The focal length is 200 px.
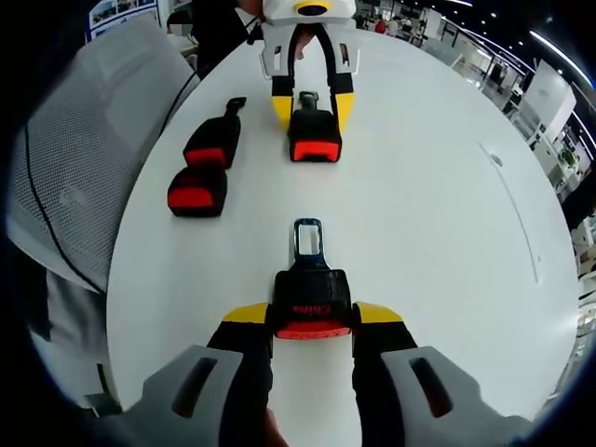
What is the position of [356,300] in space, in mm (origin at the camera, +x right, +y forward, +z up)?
(40, 141, -59)

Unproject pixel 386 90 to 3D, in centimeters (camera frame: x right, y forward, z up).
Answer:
(16.5, 30.7, 26.6)

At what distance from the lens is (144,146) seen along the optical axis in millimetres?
218

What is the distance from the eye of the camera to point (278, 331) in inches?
4.30

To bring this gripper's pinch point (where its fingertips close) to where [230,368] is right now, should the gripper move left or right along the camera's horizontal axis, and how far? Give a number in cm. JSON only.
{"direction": "left", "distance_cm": 3.0}

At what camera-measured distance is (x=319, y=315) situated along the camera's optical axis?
113mm

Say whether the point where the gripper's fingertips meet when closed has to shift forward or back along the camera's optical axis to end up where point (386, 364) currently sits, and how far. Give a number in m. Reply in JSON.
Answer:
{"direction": "back", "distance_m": 0.072}

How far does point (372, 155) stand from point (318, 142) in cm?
7.9

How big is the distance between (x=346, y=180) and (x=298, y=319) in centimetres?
14.1

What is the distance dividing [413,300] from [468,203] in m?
0.170

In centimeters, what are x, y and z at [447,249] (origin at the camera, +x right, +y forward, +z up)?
(14.9, 16.5, -2.7)

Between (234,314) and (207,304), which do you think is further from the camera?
(207,304)

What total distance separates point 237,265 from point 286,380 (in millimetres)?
98

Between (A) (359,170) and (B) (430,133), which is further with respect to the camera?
(B) (430,133)

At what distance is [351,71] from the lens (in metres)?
0.158

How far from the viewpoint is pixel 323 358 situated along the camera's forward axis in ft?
0.391

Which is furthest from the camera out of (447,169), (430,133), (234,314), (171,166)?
(430,133)

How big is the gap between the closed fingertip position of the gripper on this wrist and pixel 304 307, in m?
0.014

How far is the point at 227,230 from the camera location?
16.2cm

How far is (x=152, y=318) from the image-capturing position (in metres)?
0.119

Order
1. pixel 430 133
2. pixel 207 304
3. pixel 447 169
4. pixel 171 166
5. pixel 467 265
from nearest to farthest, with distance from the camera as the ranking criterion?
pixel 207 304 → pixel 467 265 → pixel 171 166 → pixel 447 169 → pixel 430 133

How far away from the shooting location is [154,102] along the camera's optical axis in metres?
0.225

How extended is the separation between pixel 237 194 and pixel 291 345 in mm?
140

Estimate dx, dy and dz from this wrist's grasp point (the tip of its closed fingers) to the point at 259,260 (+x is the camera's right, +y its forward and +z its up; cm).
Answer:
(-3.9, 2.6, 3.3)

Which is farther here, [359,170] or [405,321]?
[359,170]

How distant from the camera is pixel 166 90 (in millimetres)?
242

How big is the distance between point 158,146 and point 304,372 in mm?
319
